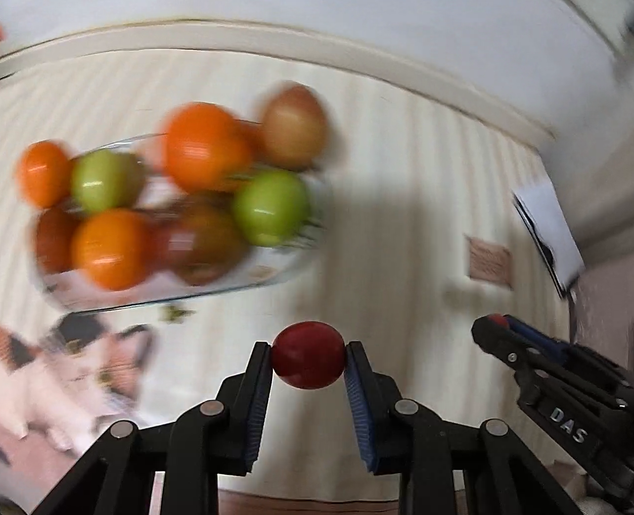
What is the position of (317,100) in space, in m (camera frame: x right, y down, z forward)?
(0.001, -0.118, 0.206)

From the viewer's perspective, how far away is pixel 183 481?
0.043m

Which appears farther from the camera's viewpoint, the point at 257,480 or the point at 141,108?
the point at 141,108

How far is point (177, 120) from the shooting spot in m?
0.196

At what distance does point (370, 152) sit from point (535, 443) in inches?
16.41

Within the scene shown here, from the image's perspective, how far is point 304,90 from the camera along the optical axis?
0.204 meters

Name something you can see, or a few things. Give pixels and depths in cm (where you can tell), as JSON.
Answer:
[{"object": "clear glass bowl", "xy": [274, 277]}, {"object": "small red fruit", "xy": [309, 354], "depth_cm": 11.2}]

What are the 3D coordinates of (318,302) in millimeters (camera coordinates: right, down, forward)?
(1, 38, 253)

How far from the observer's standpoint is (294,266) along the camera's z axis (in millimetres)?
236

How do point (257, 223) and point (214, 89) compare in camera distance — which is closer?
point (257, 223)

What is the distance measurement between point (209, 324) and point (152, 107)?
25.2cm

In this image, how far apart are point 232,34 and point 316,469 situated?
0.482 meters

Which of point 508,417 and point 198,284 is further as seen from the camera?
point 508,417

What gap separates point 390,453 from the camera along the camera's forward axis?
60mm

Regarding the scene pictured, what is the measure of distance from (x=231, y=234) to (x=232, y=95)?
0.677 feet

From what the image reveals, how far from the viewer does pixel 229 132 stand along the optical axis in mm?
194

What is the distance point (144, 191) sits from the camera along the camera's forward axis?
9.33 inches

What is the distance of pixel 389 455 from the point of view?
0.196 ft
